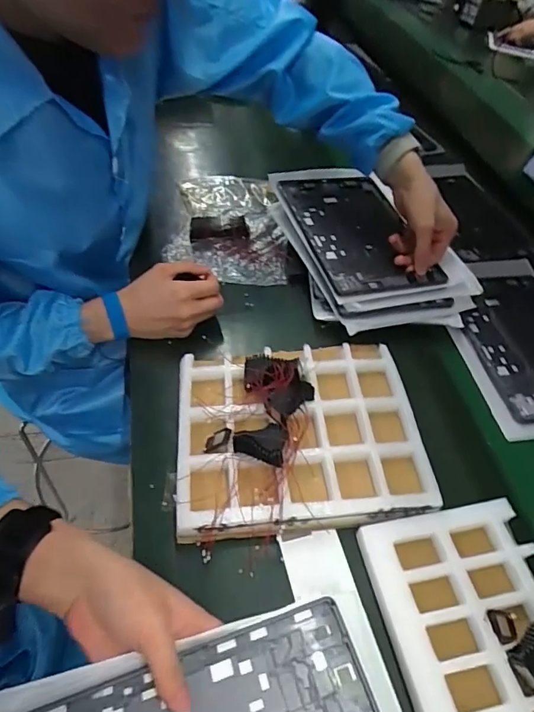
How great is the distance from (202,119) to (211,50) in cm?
47.0

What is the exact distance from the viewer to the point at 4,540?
1.144 ft

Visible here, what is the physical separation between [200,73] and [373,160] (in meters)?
0.247

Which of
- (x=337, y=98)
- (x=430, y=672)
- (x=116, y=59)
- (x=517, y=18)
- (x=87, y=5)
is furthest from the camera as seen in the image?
(x=517, y=18)

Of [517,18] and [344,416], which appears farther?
[517,18]

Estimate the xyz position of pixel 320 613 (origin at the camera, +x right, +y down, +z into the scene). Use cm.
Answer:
(4.2, 20.2, 36.8)

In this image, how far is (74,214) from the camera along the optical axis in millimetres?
494

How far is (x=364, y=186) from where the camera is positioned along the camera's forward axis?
29.75 inches

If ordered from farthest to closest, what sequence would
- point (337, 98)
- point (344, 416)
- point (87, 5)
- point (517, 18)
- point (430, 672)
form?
point (517, 18)
point (337, 98)
point (344, 416)
point (430, 672)
point (87, 5)

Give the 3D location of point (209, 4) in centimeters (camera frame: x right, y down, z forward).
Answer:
(-7.0, -42.9, 57.1)

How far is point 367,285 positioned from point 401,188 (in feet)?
0.431

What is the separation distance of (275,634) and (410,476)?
0.737 feet

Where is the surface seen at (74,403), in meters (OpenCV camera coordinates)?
(-0.285, 0.070, 0.694)

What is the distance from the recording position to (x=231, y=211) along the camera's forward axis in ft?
2.552

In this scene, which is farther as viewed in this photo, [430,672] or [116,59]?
[116,59]

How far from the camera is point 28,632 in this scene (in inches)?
17.71

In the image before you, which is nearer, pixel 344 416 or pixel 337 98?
pixel 344 416

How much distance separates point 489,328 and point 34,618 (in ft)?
2.113

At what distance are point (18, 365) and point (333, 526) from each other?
0.395 m

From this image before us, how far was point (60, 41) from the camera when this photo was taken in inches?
15.56

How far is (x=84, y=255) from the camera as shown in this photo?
546 millimetres

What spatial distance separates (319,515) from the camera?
43.9 centimetres

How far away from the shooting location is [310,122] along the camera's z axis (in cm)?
64.7
